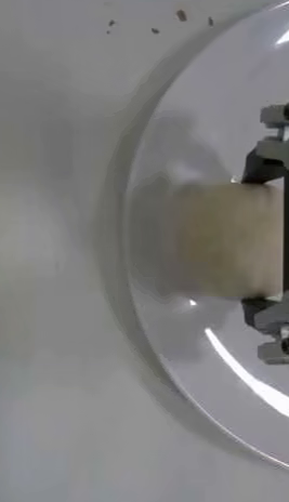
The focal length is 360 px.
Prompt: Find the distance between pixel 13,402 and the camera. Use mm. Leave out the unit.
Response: 251

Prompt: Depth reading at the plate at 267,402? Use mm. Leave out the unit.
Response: 222

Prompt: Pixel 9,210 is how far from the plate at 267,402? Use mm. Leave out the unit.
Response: 216

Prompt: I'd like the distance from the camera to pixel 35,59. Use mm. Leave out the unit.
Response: 261

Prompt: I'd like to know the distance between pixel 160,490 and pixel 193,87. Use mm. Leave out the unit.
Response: 273

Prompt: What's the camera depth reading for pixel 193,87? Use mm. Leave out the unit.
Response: 235

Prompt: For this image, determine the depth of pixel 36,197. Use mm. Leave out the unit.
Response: 256

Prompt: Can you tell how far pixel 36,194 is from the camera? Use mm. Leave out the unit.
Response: 256

